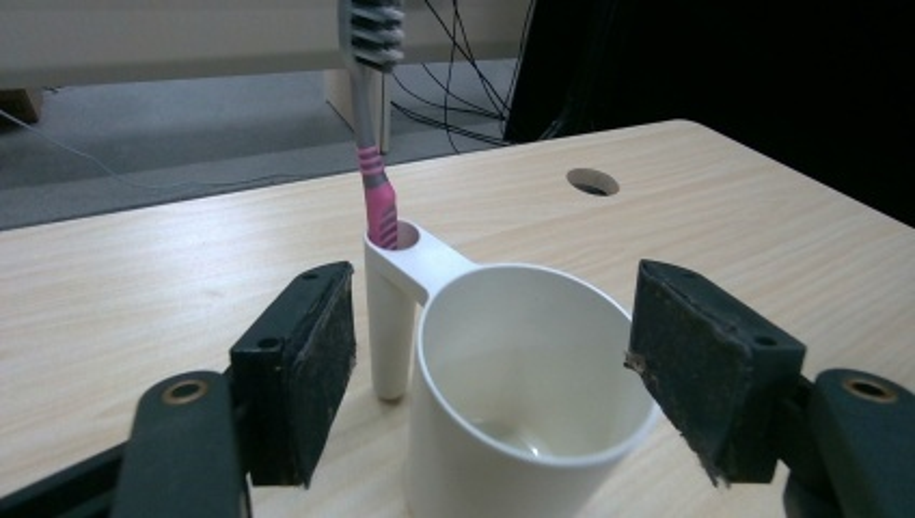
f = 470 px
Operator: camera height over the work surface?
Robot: approx. 20 cm
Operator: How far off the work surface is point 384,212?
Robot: approx. 11 cm
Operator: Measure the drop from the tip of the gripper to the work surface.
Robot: approx. 13 cm
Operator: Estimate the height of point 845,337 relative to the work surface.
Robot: approx. 0 cm
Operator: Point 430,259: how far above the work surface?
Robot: approx. 10 cm
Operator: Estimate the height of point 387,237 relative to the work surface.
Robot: approx. 10 cm
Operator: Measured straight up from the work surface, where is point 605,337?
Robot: approx. 8 cm
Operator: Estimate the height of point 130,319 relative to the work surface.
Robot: approx. 0 cm
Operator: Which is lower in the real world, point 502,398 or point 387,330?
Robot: point 502,398
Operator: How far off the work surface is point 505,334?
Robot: approx. 7 cm
